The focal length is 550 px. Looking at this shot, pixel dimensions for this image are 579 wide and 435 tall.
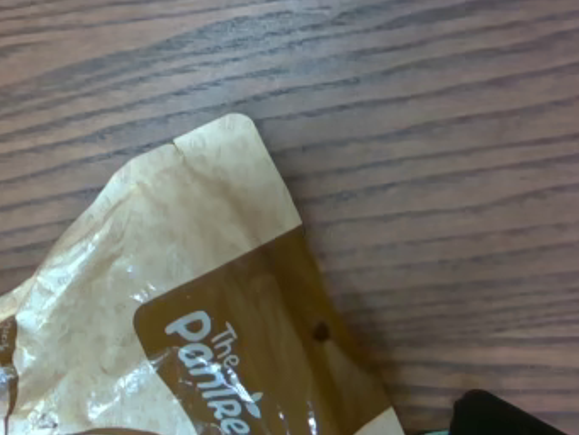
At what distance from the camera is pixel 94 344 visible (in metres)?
0.163

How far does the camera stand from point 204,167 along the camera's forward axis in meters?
0.176

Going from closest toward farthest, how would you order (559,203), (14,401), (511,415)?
1. (511,415)
2. (14,401)
3. (559,203)

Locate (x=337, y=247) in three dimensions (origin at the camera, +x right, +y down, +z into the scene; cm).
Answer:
(1.6, 1.1, 20.5)

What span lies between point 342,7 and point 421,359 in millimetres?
129

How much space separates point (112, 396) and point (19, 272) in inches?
2.72

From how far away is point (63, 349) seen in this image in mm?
163

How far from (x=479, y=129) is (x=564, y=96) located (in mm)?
29

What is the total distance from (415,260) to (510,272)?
0.108 ft

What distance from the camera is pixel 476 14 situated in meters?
0.198

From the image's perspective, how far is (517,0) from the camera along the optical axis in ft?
0.652

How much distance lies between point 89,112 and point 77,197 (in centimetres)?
3.2

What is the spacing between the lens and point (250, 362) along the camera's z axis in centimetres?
16.9

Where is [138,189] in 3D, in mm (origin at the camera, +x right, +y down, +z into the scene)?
(-48, -9, 170)

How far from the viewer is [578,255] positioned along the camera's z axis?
0.694 feet

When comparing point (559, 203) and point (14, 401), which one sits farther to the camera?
point (559, 203)

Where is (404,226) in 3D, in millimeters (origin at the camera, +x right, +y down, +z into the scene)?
(40, 3, 206)

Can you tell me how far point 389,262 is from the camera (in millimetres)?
207

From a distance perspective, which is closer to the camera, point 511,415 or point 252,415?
point 511,415

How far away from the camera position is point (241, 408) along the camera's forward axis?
0.171 m

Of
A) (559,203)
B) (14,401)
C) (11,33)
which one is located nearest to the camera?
(14,401)

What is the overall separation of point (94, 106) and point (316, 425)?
134mm

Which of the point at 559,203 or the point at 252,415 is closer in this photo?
the point at 252,415
